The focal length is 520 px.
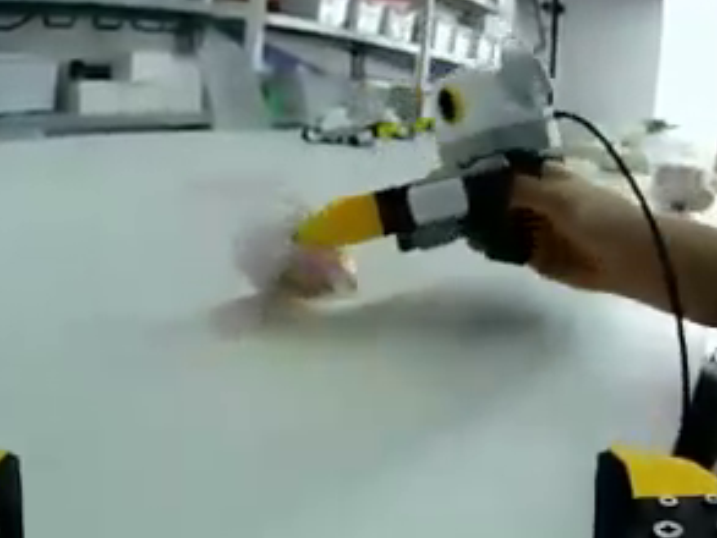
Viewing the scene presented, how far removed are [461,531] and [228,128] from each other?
1719 millimetres

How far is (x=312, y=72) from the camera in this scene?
3.088m

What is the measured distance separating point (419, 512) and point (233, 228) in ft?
1.198

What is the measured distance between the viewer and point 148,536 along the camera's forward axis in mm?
146

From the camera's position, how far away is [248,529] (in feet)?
0.520

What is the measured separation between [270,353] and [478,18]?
472.4 centimetres

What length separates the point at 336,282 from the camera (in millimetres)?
319

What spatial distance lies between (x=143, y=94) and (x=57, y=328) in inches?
88.67

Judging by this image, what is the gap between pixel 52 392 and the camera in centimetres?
20.5

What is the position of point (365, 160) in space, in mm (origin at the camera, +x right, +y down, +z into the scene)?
(16, -216, 1022)

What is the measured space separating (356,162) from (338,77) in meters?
2.501

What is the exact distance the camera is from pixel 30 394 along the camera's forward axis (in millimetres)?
198

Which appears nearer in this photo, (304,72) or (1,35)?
(1,35)

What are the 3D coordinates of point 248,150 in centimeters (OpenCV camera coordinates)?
(-22.0, -23.8, 100.9)

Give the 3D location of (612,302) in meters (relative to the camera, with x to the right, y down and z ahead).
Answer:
(0.222, 0.031, 0.413)

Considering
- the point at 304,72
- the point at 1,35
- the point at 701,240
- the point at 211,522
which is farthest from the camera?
the point at 304,72

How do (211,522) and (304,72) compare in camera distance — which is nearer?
(211,522)

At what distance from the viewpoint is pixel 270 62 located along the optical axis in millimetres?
2933

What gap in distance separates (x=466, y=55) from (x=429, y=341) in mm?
4280

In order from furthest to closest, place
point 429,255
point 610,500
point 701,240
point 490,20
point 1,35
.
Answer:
1. point 490,20
2. point 1,35
3. point 429,255
4. point 701,240
5. point 610,500

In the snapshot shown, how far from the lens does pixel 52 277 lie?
321 millimetres

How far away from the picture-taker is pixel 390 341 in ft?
1.013

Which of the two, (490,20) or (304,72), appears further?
(490,20)
